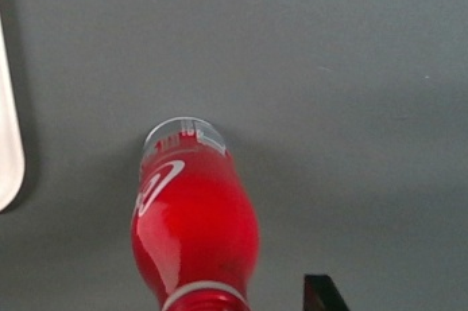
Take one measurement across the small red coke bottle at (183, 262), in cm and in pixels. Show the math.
Real size ≈ 4.2 cm
Opposite edges: (137, 263), (255, 261)
Apparent size = √((255 - 137)² + (263 - 261)²) = 118 px
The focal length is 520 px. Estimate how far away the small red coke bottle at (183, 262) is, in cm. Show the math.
Depth = focal length × real size / apparent size = 520 × 4.2 / 118 = 18.5 cm
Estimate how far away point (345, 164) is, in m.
0.311
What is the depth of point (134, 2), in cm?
29.0
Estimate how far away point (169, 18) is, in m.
0.292
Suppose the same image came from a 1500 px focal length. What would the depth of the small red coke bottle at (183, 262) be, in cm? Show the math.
Depth = focal length × real size / apparent size = 1500 × 4.2 / 118 = 53.4 cm
